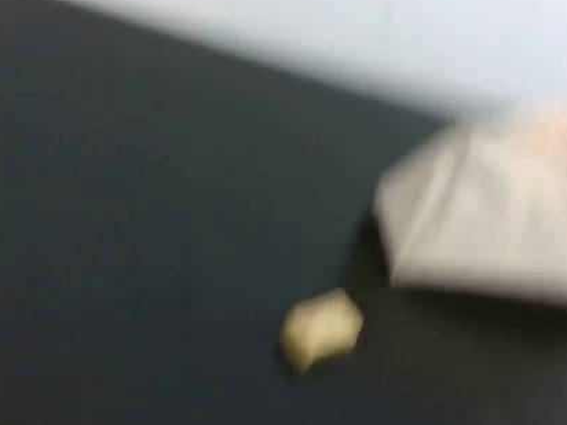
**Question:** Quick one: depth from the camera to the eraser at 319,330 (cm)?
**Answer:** About 41.3 cm

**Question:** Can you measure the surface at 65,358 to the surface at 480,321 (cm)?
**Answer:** About 23.7 cm

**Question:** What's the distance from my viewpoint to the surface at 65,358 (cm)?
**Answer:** About 36.8 cm

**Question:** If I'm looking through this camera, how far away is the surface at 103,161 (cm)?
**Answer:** About 46.6 cm

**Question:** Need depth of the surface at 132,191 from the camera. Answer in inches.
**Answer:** About 18.0 in

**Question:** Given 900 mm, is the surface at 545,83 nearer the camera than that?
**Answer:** Yes

